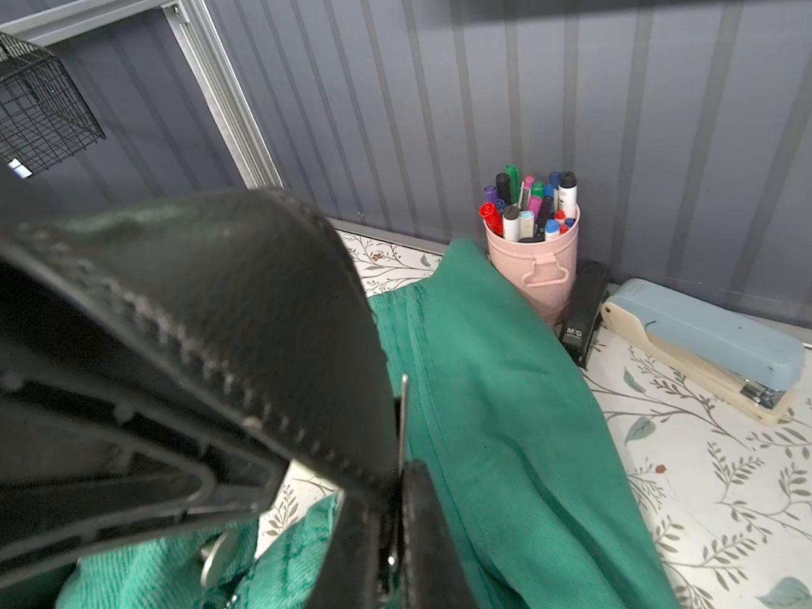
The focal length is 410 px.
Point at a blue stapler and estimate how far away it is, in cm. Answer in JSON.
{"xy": [708, 346], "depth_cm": 34.5}
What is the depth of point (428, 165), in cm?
55.8
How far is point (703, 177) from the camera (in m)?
0.38
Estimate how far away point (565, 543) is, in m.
0.28
